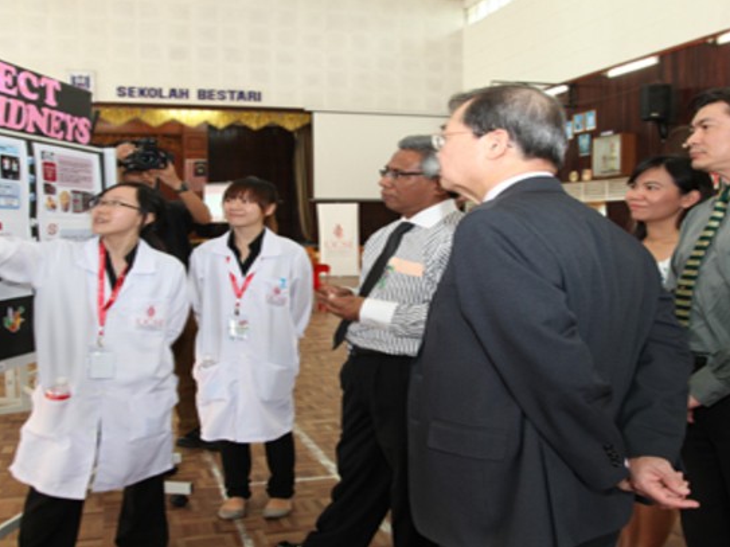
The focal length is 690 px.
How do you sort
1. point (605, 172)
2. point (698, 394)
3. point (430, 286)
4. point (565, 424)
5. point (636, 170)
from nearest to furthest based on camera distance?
point (565, 424), point (698, 394), point (430, 286), point (636, 170), point (605, 172)

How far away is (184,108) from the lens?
48.1 feet

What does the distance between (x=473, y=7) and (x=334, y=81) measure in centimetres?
367

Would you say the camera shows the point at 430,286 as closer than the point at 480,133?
No

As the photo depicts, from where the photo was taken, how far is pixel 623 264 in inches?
54.3

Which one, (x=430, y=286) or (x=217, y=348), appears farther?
(x=217, y=348)

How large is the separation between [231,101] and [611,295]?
1414cm

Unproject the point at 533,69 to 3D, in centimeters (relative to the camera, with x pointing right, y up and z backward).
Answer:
(332, 404, -1366)

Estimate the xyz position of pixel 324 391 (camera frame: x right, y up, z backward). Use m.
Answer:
(-0.34, -0.99, -5.75)

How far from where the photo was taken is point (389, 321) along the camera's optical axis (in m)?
2.15

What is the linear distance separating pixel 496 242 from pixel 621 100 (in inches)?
466

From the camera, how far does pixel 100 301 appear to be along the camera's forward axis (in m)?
2.41

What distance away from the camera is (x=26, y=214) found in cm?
283

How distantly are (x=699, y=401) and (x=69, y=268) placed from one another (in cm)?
204

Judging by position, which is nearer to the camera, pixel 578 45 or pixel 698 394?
pixel 698 394

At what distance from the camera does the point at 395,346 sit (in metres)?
2.24

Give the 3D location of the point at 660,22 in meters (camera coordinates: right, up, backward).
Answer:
(4.64, 3.94, -10.85)

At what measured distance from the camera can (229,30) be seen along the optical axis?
47.4 ft

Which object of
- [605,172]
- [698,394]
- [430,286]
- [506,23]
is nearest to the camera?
[698,394]

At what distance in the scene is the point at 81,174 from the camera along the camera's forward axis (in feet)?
10.6

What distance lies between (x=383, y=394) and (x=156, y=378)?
32.1 inches

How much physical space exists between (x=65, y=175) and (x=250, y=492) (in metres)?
1.73

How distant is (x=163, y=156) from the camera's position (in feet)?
12.6
